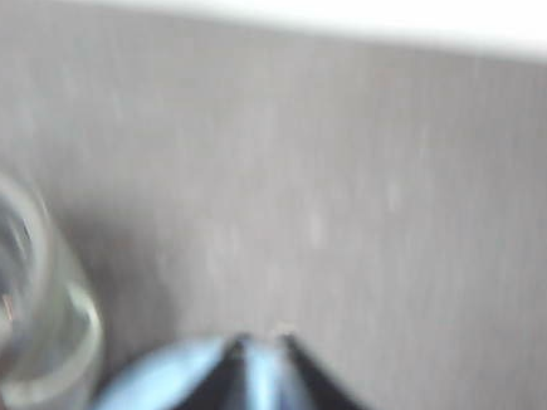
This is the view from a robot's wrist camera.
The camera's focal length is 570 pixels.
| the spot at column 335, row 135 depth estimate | 24 inches |
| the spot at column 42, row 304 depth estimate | 13 inches |
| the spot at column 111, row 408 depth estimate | 16 inches |
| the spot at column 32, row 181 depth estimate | 23 inches |
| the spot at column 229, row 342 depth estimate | 18 inches |
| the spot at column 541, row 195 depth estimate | 21 inches |
